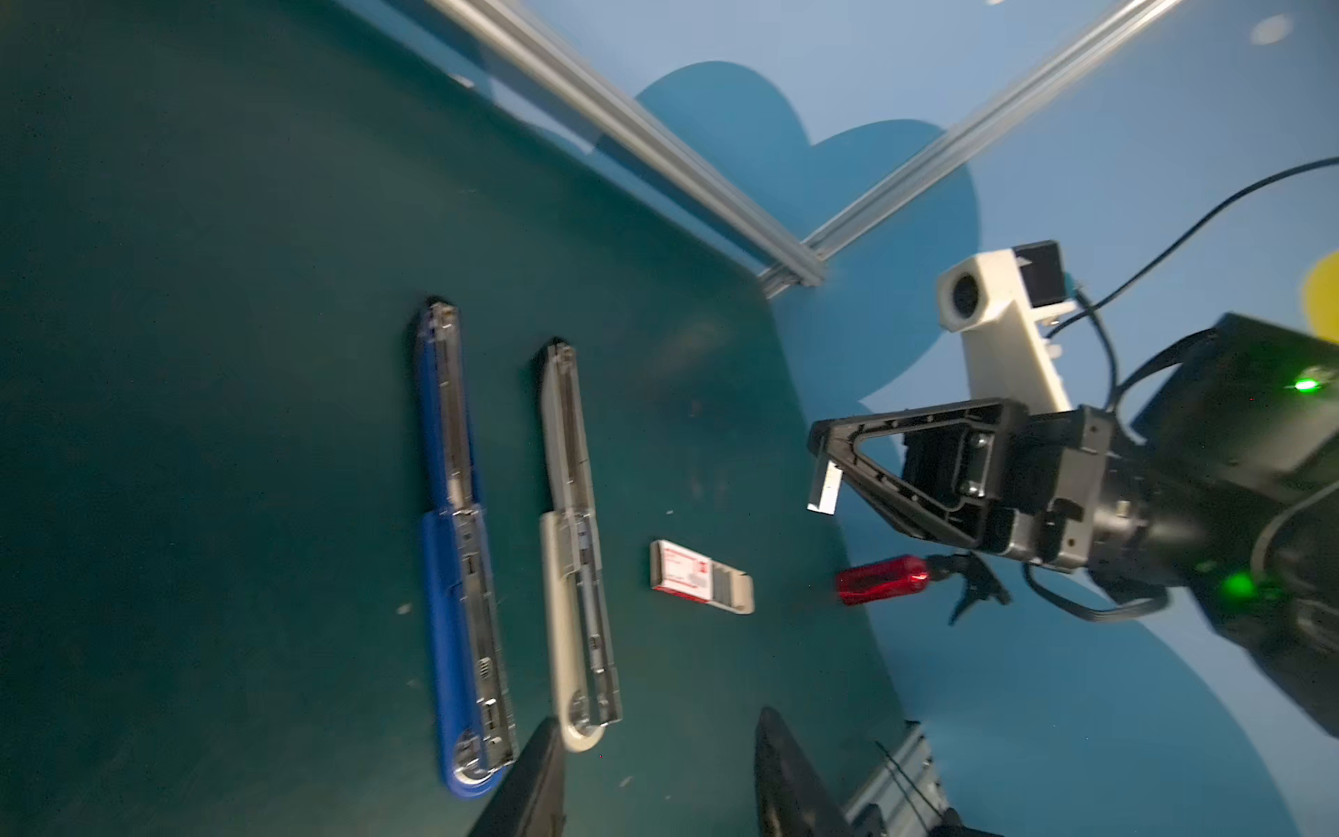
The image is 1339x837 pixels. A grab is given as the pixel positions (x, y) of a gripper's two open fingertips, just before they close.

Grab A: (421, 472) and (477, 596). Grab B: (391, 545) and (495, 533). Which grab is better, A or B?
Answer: B

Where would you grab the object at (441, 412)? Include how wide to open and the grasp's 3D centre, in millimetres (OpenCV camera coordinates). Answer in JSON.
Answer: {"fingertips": [[395, 511], [495, 539]], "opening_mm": 62, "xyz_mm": [-129, 39, 287]}

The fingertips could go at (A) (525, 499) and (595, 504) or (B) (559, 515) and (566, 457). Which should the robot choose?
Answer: A

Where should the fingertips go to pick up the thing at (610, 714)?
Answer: [[520, 442], [595, 485]]

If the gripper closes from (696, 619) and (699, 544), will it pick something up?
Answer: Yes

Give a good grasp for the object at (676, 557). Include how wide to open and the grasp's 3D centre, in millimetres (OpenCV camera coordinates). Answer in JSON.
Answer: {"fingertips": [[702, 548], [704, 616]], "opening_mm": 60, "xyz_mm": [42, 109, 443]}

